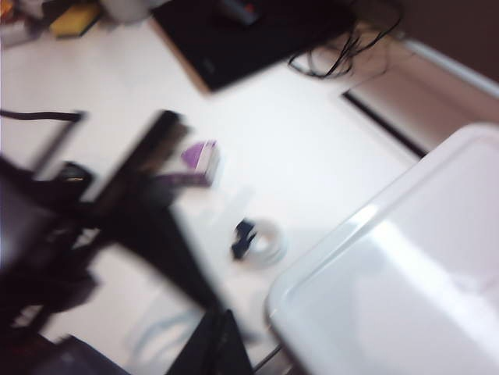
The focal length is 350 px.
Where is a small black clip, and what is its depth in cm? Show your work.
Location: (245, 226)
Edges: (233, 256), (250, 222)
Size in pixels = √((250 − 233)² + (256 − 222)²) = 38 px
True size ≈ 4.0 cm
Depth = focal length × true size ÷ size in pixels = 350 × 4.0 ÷ 38 = 36.8 cm
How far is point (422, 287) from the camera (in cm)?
16.2
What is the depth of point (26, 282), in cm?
14.6
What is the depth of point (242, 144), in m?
0.48
